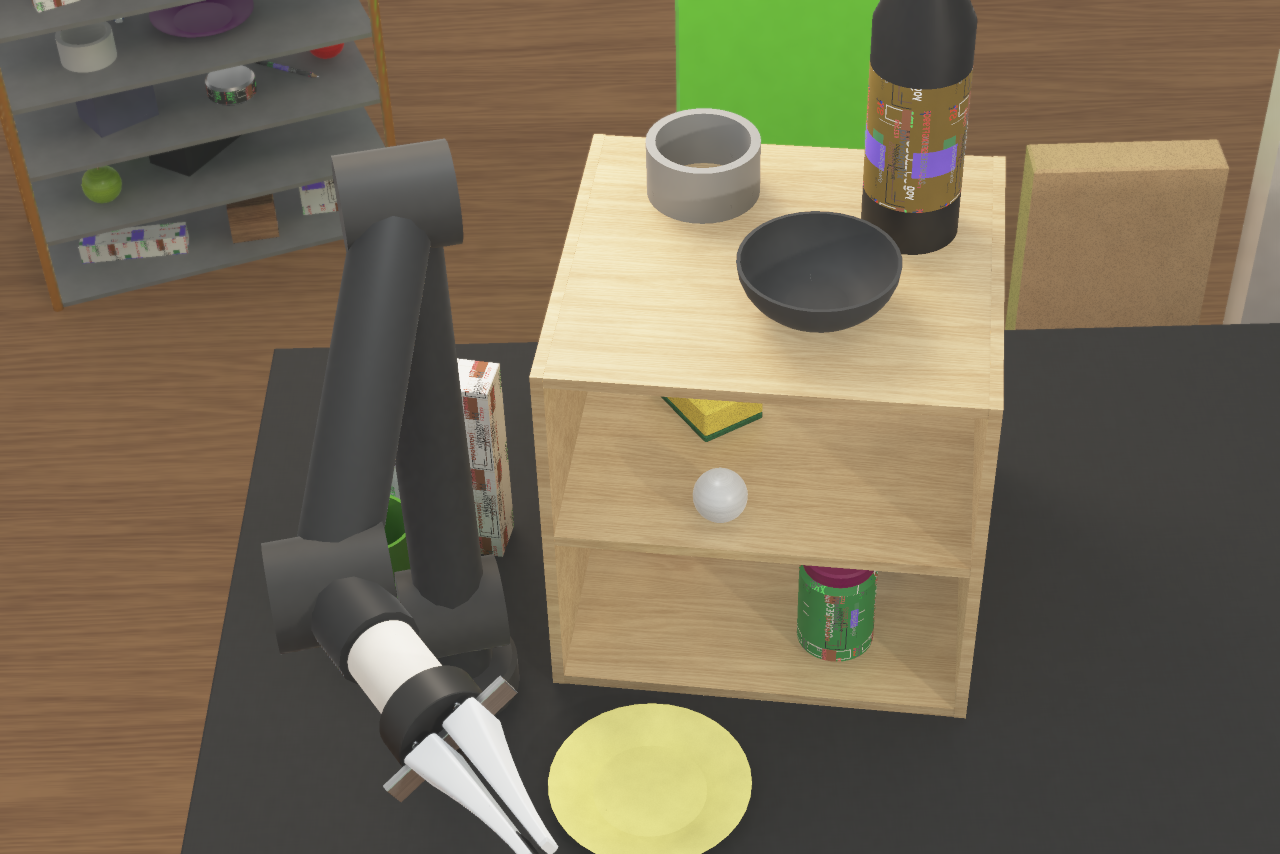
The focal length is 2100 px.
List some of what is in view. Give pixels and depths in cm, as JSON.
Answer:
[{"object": "jar", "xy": [836, 611], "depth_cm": 169.7}, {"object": "bowl", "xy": [819, 270], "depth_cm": 160.2}]

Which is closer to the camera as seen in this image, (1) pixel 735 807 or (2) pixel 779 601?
(1) pixel 735 807

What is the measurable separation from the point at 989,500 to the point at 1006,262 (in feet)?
7.228

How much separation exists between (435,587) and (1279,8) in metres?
3.189

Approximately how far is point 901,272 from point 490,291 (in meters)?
2.108

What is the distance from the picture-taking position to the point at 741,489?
5.310 ft

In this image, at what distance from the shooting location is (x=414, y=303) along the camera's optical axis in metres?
1.439

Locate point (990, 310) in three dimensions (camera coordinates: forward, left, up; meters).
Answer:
(1.571, -0.262, 0.087)

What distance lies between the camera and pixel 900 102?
1.536 metres

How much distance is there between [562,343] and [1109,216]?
1.476 meters

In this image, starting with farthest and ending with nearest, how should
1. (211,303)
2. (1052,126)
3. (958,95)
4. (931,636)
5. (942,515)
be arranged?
(1052,126)
(211,303)
(931,636)
(942,515)
(958,95)

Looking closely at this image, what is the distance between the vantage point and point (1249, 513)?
187.7 centimetres

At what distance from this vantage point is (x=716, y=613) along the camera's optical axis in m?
1.789

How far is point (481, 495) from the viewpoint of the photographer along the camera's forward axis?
1812 millimetres

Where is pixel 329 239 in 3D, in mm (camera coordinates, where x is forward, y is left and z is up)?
(3774, 558, 337)

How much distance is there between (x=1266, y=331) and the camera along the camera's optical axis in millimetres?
2066

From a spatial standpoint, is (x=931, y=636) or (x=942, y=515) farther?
(x=931, y=636)

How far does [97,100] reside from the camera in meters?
3.515
